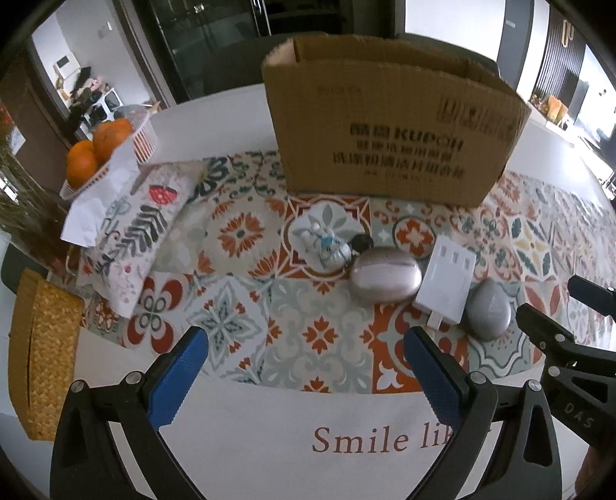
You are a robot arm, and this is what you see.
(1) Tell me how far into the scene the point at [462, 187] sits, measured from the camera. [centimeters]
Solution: ~20.1 centimeters.
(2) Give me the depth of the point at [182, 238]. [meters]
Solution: ~0.261 meters.
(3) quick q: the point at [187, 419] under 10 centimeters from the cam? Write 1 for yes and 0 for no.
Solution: 0
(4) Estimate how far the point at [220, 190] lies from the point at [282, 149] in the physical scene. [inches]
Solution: ~4.9 inches.
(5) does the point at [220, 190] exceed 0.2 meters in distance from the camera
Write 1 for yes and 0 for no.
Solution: 1
